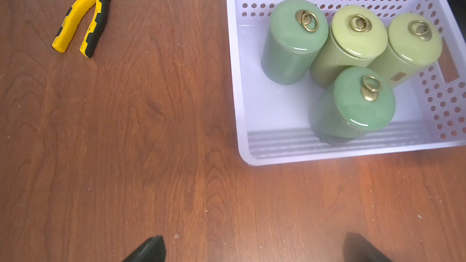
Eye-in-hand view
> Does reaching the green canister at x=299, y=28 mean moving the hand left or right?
right
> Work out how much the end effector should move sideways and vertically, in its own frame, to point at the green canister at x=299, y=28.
right by 5.5 cm, up by 8.6 cm
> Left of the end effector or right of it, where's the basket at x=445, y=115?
right
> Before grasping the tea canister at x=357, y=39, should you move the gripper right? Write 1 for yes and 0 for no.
1
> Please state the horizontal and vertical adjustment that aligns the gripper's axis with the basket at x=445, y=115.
right by 29.9 cm, down by 2.8 cm
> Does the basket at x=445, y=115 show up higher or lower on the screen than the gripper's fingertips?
higher
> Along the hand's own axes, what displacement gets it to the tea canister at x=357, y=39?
right by 13.1 cm, up by 7.4 cm, forward by 21.2 cm
